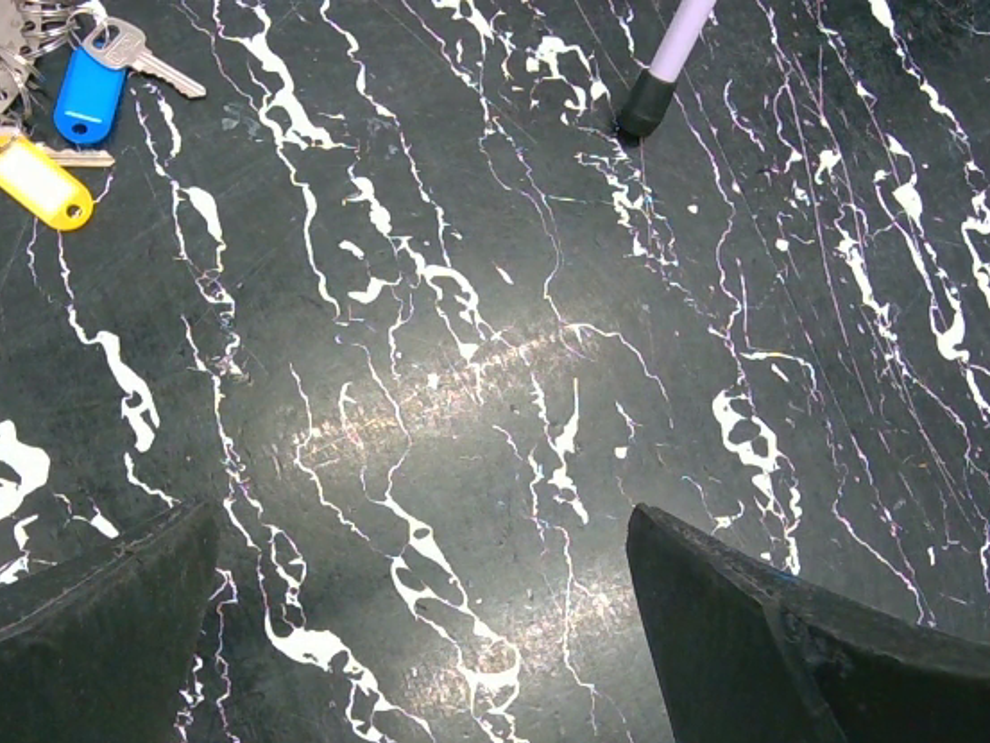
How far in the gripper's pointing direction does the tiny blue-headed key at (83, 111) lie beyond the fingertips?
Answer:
~209 mm
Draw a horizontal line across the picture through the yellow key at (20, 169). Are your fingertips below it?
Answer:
yes
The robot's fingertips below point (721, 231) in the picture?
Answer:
yes
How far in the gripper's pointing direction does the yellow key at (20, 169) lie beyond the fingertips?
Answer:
~185 mm
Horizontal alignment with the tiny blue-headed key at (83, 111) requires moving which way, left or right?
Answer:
left
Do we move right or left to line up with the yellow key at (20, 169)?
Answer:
left
